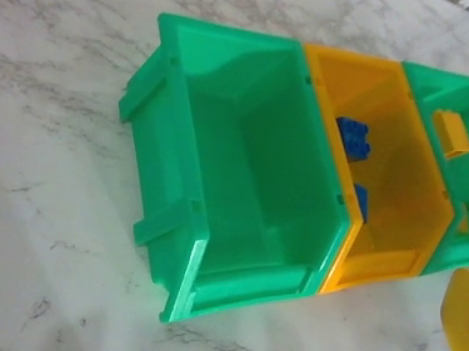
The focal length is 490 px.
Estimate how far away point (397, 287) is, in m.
0.43
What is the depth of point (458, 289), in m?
0.09
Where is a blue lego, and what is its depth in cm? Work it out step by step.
Position in the image: (352, 129)
Edges: (351, 119), (362, 159)
Apparent size = √((362 − 351)² + (159 − 119)²) = 41 px
True size ≈ 3.3 cm
Depth = focal length × true size ÷ apparent size = 490 × 3.3 ÷ 41 = 39.4 cm
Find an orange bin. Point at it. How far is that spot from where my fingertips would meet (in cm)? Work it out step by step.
Where the fingertips would meet: pixel (198, 291), depth ≈ 9.5 cm
Orange bin: pixel (360, 88), depth ≈ 43.8 cm
Ahead = object depth − fingertip depth = 43.8 − 9.5 = 34.3 cm
Right of the fingertips ≈ 14.9 cm
Down from the fingertips ≈ -7.5 cm
Straight-line distance = √(ahead² + right² + down²) = √(34.3² + 14.9² + (-7.5)²) = 38.1 cm
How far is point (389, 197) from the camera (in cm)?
42.4
